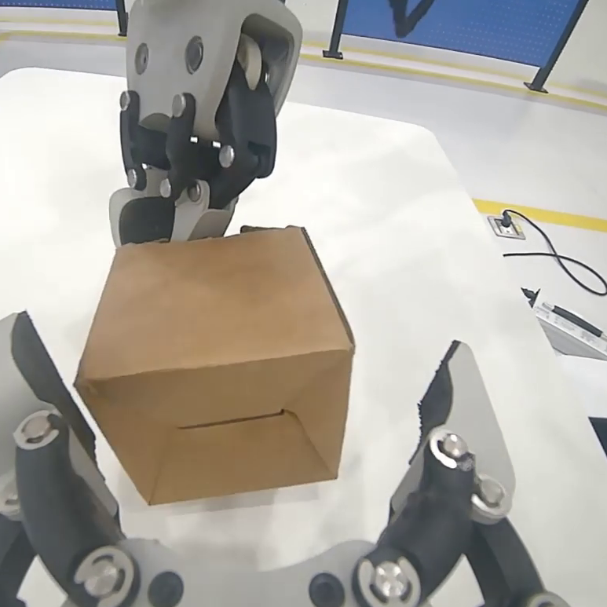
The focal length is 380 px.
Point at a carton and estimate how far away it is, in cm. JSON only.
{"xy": [219, 345], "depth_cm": 11.7}
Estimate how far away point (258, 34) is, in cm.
13.2
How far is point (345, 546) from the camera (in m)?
0.063
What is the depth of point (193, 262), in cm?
15.0
